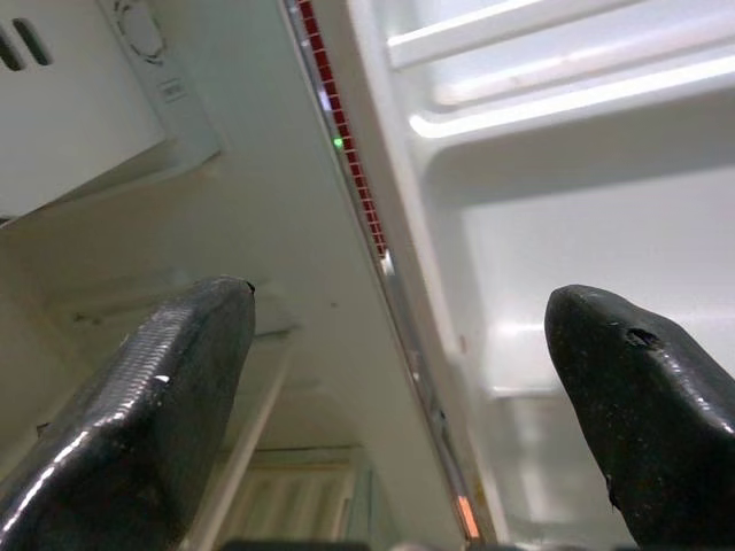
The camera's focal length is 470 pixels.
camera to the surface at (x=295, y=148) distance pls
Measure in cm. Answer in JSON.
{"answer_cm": 35.3}
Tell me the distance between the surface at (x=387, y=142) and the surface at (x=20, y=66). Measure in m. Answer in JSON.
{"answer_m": 0.183}
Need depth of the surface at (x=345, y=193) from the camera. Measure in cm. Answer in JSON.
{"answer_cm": 36.7}
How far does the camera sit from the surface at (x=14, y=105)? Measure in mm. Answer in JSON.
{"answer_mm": 219}
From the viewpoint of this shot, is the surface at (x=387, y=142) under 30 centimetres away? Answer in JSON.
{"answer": true}
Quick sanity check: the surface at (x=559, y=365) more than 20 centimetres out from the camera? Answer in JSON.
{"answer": false}
